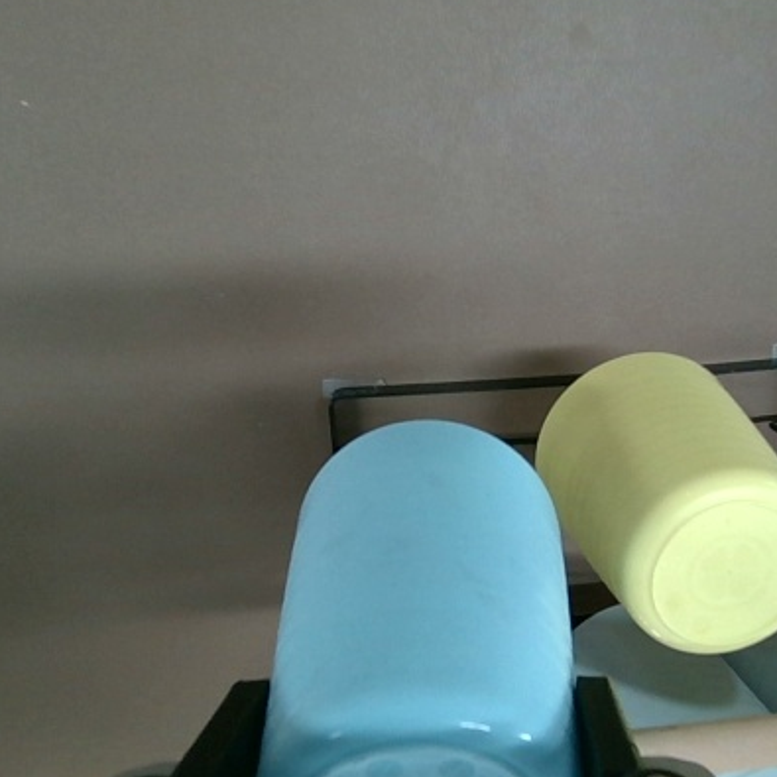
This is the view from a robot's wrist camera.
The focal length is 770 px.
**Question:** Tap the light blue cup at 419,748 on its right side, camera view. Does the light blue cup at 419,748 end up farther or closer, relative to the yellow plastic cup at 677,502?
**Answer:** farther

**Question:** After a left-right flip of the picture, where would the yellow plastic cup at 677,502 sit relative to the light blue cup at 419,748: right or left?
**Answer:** left

